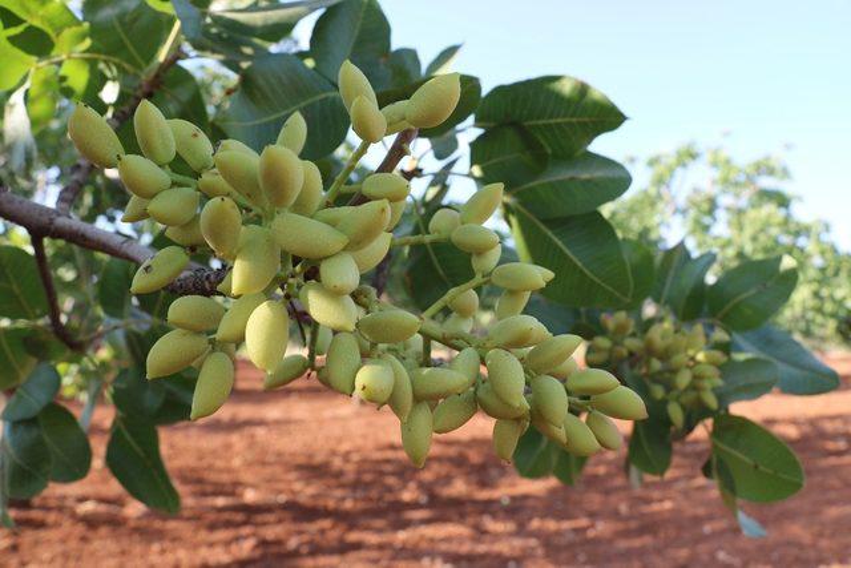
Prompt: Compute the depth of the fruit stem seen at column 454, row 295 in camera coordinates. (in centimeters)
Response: 38.2

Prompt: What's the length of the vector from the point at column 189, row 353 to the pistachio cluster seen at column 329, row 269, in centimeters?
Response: 5.6

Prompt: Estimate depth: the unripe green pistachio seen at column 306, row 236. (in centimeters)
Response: 31.8

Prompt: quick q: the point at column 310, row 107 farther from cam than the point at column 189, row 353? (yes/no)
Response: yes

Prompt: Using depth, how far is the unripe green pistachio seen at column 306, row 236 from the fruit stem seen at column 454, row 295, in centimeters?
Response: 7.9

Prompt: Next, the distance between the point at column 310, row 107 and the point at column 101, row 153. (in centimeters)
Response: 18.6

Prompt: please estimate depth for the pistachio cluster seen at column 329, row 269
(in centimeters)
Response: 32.1

